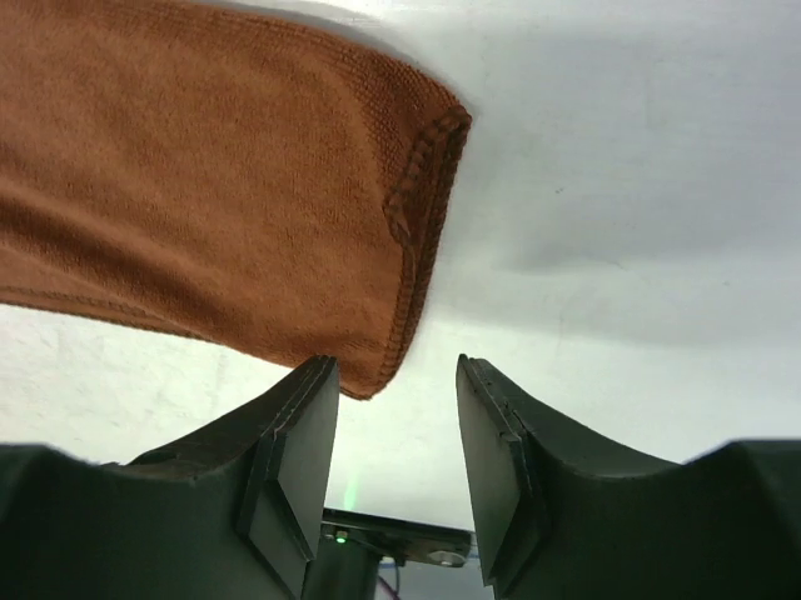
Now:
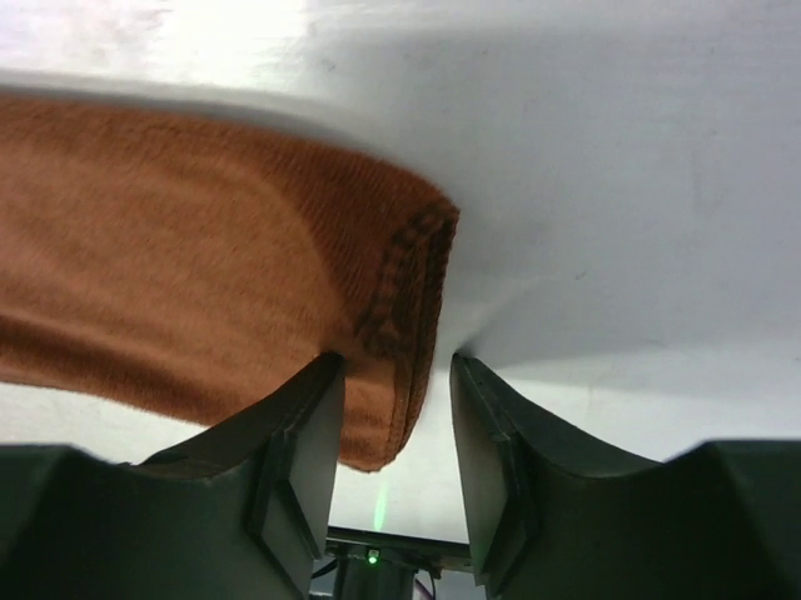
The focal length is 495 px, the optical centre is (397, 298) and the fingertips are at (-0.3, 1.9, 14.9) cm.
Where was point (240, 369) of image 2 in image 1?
[261, 281]
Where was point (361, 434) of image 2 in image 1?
[358, 356]
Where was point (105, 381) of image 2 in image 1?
[134, 287]
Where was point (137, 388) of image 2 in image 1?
[162, 296]
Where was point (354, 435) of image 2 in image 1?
[353, 357]
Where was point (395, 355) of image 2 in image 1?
[405, 247]
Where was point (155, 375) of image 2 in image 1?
[180, 287]
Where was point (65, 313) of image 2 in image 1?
[115, 212]
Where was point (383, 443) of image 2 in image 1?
[378, 367]
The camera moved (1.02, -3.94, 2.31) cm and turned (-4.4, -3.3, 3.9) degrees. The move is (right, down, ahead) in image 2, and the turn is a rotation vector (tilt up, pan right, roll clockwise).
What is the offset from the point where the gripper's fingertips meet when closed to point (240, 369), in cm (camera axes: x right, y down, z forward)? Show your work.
Match in image 1: (261, 281)
Lens distortion: small
With the camera's turn undone = (261, 281) rotated by (4.4, 3.3, -3.9) degrees = (289, 252)
Disparity in y = 252 - 369 = -117 px
Pixels from centre = 252 - 298 = -46 px
Depth = (focal length * move down - pixels from centre * move ahead) / disparity = (495 * (-3.94) - (-46) * 2.31) / (-117) = (-1950.3 - (-106.26)) / (-117) = -1844.04 / (-117) = 15.8 cm
Right of the camera = (x - centre x) * depth / focal length = (240 - 397) * 15.8 / 495 = -5.0 cm
Down from the camera = (y - centre y) * depth / focal length = (369 - 298) * 15.8 / 495 = 2.3 cm
From the fingertips = (right, down, depth) - fingertips = (-5.0, 2.3, 15.8) - (-0.3, 1.9, 14.9) = (-4.7, 0.4, 0.9) cm
Between the fingers? maybe
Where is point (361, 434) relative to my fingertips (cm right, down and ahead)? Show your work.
Match in image 1: (358, 356)
Lens distortion: small
With the camera's turn undone = (358, 356) rotated by (4.4, 3.3, -3.9) degrees = (389, 319)
Disparity in y = 319 - 434 = -115 px
Pixels from centre = 319 - 298 = 21 px
Depth = (focal length * move down - pixels from centre * move ahead) / disparity = (495 * (-3.94) - 21 * 2.31) / (-115) = (-1950.3 - 48.51) / (-115) = -1998.81 / (-115) = 17.4 cm
Right of the camera = (x - centre x) * depth / focal length = (361 - 397) * 17.4 / 495 = -1.3 cm
Down from the camera = (y - centre y) * depth / focal length = (434 - 298) * 17.4 / 495 = 4.8 cm
From the fingertips = (right, down, depth) - fingertips = (-1.3, 4.8, 17.4) - (-0.3, 1.9, 14.9) = (-1.0, 2.9, 2.5) cm
Between the fingers? no
